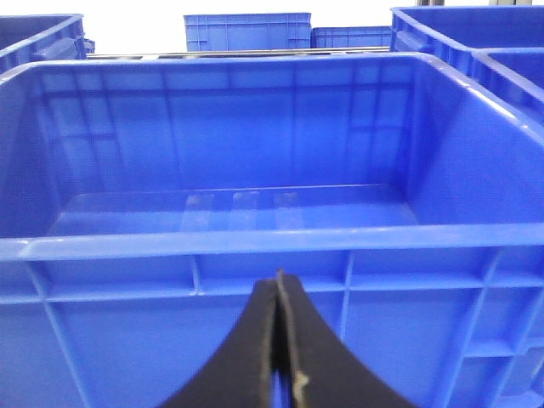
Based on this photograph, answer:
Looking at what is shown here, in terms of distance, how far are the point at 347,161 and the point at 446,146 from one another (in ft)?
0.419

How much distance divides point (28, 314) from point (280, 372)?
142mm

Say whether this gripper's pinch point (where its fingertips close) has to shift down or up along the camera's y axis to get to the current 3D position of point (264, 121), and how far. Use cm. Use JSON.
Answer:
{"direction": "up", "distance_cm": 11.2}

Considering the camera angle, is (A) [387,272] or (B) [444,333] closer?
(A) [387,272]

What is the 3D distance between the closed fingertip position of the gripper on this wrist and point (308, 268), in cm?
6.4

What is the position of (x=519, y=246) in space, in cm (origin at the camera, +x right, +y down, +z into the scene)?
(10.2, 2.2, 17.6)

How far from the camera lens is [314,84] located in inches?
16.98

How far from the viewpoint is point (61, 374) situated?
0.210 metres

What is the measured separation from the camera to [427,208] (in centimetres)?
40.7

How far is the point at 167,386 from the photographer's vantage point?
220 mm

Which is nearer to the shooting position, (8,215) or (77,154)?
(8,215)

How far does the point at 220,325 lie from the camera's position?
7.77 inches

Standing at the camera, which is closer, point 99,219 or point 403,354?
point 403,354

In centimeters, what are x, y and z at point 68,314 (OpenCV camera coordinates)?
(-9.3, 5.3, 18.8)

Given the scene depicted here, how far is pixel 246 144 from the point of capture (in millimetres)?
463

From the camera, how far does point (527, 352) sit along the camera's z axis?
217 millimetres

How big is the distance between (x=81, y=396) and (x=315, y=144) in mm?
332

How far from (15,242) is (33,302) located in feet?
0.091

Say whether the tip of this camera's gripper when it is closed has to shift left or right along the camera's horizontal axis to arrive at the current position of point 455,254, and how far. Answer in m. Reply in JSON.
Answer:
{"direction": "right", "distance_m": 0.075}

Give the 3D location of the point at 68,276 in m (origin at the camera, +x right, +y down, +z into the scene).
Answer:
(-0.087, 0.034, 0.176)

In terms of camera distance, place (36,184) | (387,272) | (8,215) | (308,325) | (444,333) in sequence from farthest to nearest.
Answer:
1. (36,184)
2. (8,215)
3. (444,333)
4. (387,272)
5. (308,325)

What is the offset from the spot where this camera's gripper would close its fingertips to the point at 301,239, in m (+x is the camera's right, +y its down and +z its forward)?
(0.010, -0.014, 0.052)

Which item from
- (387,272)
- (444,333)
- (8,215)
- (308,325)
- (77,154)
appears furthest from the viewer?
(77,154)

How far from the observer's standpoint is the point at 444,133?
1.211 feet

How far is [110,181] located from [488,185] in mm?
388

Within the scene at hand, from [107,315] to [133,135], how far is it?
30.1 centimetres

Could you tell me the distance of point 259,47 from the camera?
118.3 centimetres
